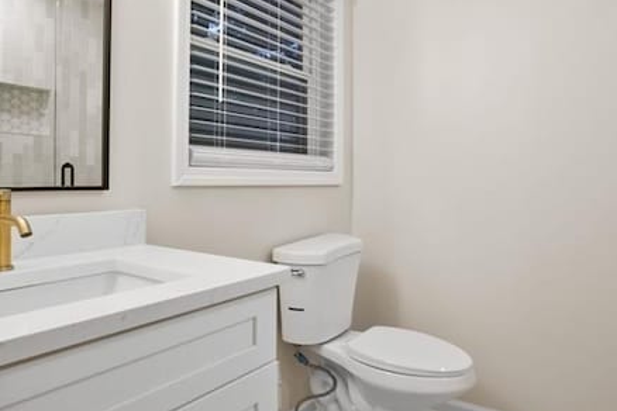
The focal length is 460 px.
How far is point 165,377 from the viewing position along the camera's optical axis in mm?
785

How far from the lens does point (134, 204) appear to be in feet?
4.42

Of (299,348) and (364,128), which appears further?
(364,128)

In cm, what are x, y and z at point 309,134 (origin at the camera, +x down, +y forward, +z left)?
(-34, 217, 0)

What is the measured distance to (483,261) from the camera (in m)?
2.05

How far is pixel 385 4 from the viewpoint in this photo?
2.25 m

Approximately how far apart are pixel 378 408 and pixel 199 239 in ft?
2.96

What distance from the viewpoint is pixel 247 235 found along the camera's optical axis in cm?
174

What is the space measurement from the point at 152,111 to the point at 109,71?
0.18 metres

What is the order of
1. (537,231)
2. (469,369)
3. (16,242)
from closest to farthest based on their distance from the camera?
(16,242) < (469,369) < (537,231)

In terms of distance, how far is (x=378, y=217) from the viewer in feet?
7.65

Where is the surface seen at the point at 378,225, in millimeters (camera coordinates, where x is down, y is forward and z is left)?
(99, 2333, -348)

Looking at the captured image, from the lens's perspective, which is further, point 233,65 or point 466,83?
point 466,83

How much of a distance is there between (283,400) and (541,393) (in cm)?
106

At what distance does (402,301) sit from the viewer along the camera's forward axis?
2.27 m

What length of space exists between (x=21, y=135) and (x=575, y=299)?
1.98 m

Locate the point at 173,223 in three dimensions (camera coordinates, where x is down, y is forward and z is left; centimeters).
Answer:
(5, 147, 43)

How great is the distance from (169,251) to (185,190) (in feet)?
1.09

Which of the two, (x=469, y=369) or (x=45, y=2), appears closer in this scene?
(x=45, y=2)

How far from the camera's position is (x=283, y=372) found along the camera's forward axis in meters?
1.96

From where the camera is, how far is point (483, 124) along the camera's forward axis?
2.02 m

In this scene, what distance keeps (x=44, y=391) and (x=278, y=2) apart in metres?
1.71

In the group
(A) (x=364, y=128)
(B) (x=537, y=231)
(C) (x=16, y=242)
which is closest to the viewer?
(C) (x=16, y=242)
